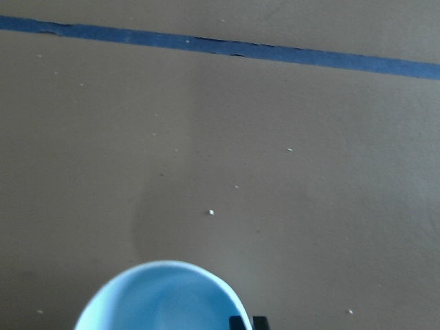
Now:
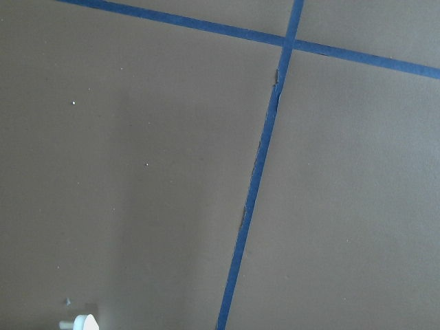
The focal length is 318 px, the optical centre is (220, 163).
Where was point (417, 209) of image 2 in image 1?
out of view
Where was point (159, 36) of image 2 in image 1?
[351, 92]
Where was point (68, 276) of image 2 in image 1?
out of view
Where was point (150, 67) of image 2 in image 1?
[341, 144]
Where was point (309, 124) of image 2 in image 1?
out of view
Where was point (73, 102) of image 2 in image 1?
[211, 211]
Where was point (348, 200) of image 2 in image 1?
out of view
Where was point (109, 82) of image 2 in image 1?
[271, 173]
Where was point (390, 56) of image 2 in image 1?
out of view
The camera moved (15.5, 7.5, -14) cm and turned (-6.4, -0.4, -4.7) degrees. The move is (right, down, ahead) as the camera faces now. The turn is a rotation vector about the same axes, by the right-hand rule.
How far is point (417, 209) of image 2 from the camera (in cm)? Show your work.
In image 1: out of view, so can't triangulate
Estimated depth ≈ 32.9 cm
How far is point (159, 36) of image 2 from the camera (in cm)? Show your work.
In image 1: (351, 92)
Lens distortion: small
With the camera's turn undone = (351, 92) rotated by (6.4, 0.4, 4.7) degrees = (365, 65)
Disparity in x = 365 - 159 = 206 px
Pixels from centre = 365 - 220 = 145 px
Depth = (focal length × move right - pixels from centre × move ahead) / disparity = (318 × 15.5 - 145 × (-14)) / 206 = (4929 - (-2030)) / 206 = 6959 / 206 = 33.8 cm
